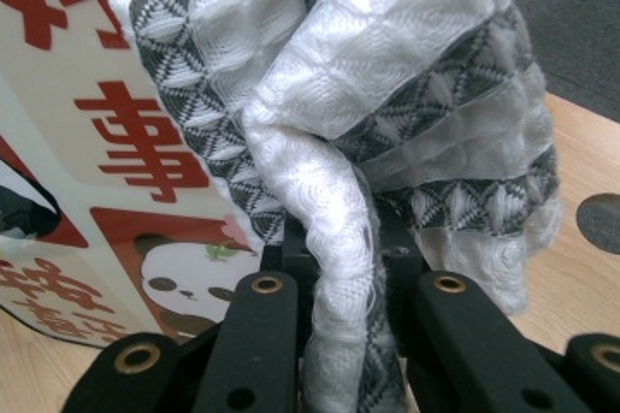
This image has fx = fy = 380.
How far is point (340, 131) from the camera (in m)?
0.073
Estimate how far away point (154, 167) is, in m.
0.129
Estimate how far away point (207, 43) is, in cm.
7.1
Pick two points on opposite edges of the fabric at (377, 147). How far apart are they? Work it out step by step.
True size ≈ 6.8 cm
Endpoints: (243, 212), (537, 70)
Size in the image = √((537 - 243)² + (212 - 70)²) = 326 px
